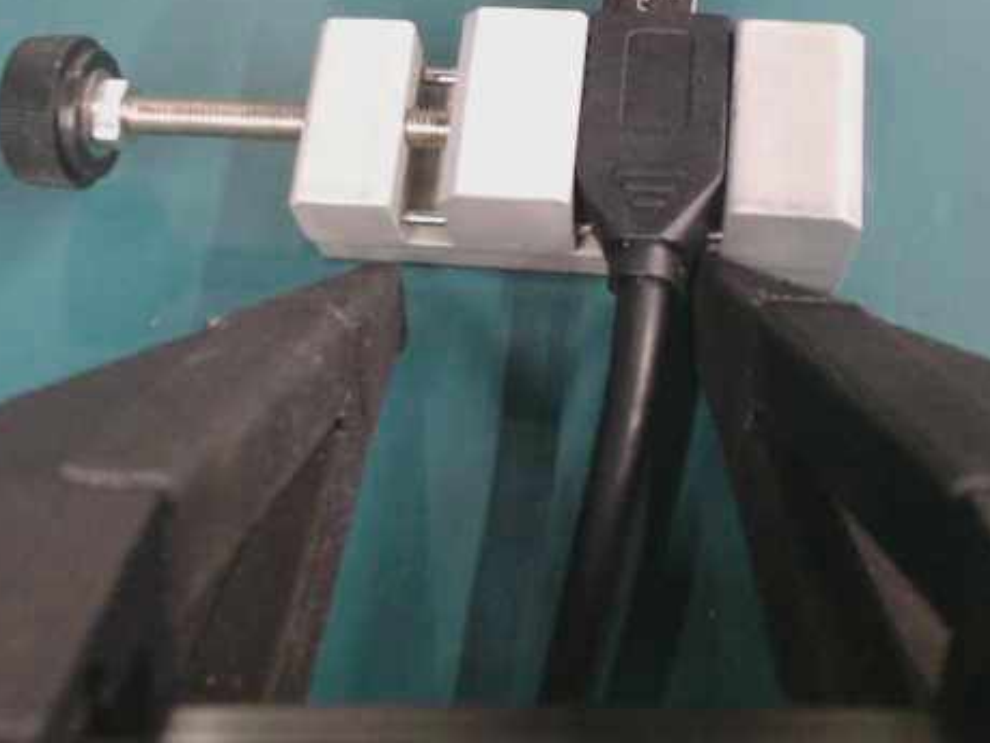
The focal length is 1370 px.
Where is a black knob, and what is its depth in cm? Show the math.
Pixel: (50, 74)
Edge pixels: (53, 185), (60, 37)
Size in the image = √((60 − 53)² + (185 − 37)²) = 148 px
True size ≈ 1.7 cm
Depth = focal length × true size ÷ size in the image = 1370 × 1.7 ÷ 148 = 15.7 cm
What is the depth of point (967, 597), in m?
0.078
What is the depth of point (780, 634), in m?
0.129
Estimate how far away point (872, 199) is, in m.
0.163
